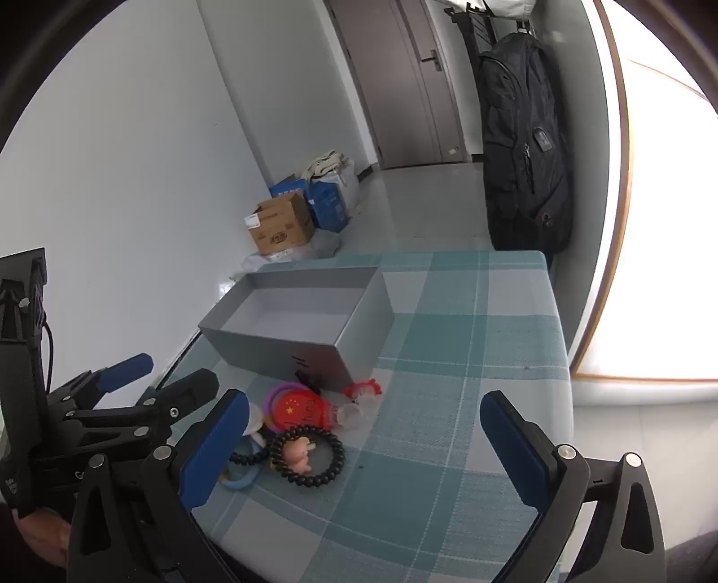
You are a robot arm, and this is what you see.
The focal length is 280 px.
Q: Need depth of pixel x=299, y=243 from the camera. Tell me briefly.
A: Maybe 121.5 cm.
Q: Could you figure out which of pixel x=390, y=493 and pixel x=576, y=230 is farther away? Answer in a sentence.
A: The farther one is pixel x=576, y=230.
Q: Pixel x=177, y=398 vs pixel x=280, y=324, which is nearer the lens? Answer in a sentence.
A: Pixel x=177, y=398 is in front.
